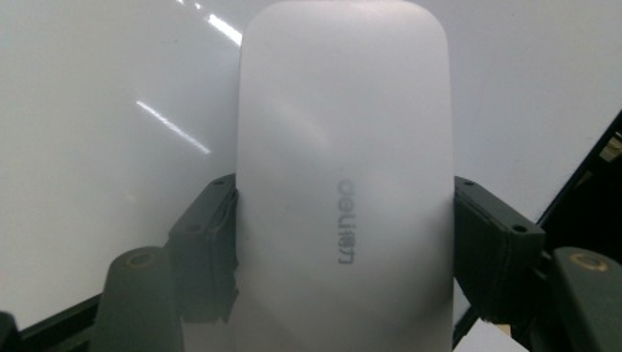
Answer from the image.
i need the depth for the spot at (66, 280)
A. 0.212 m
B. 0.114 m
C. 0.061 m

B

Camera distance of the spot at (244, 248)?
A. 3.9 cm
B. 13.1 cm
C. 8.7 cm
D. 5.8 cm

C

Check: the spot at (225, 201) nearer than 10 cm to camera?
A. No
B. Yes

B

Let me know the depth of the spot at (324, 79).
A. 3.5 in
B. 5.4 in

A

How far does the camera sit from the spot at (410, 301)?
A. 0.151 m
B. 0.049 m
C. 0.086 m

C

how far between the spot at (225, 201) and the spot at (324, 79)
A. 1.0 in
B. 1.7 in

B

